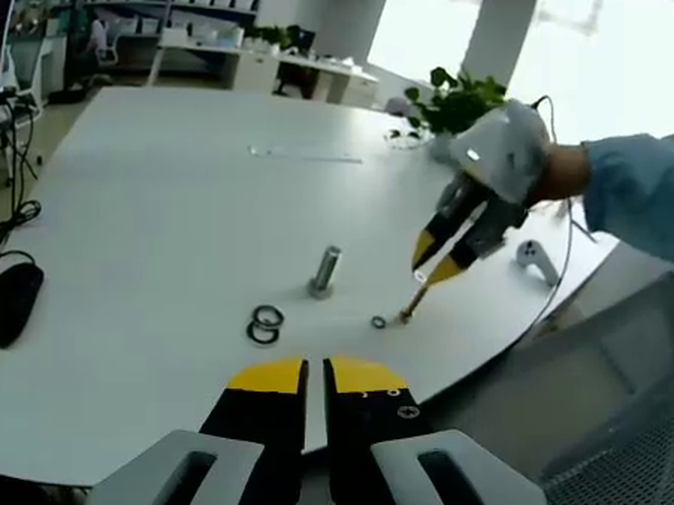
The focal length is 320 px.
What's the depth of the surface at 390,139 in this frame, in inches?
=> In camera coordinates, the surface at 390,139 has a depth of 42.9 inches.
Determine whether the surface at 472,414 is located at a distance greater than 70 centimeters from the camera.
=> Nope
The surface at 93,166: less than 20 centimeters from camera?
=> Nope
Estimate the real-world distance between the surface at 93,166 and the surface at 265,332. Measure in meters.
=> The 3D distance between the surface at 93,166 and the surface at 265,332 comes to 0.474 meters.
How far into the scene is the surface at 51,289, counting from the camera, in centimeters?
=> From where the picture was taken, the surface at 51,289 is about 26.1 centimeters away.
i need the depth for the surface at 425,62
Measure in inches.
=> From the viewpoint of this photo, the surface at 425,62 is 137.3 inches away.
